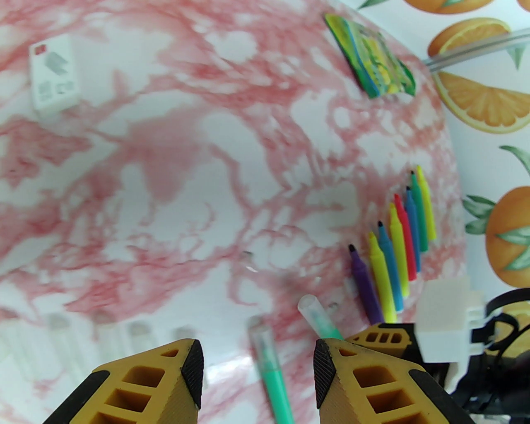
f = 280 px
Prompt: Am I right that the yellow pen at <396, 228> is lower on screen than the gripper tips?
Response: No.

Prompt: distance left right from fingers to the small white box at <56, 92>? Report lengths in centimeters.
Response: Lining my fingers up with the small white box at <56, 92> takes a sideways move of 10.9 centimeters to the left.

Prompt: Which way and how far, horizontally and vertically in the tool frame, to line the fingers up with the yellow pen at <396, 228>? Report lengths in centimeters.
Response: In the gripper frame, pointing the fingers straight at the yellow pen at <396, 228> calls for a shift of 17.6 centimeters to the right and 7.0 centimeters down.

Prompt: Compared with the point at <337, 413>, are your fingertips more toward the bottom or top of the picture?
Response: The fingertips are nearer the top of the picture than the point at <337, 413>.

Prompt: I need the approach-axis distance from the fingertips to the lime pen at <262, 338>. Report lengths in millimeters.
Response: The approach depth from the fingertips to the lime pen at <262, 338> is about 66 millimeters.

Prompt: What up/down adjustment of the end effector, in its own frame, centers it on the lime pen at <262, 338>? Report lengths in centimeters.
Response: For the arm to point straight at the lime pen at <262, 338>, its up/down shift in the gripper's own frame is 8.4 centimeters down.

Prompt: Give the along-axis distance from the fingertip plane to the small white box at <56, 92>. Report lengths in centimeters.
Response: The forward offset of the small white box at <56, 92> from the gripper's fingertips along the tool axis is 8.1 centimeters.

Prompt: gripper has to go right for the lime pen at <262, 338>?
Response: yes

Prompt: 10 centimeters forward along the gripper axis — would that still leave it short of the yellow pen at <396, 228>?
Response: yes

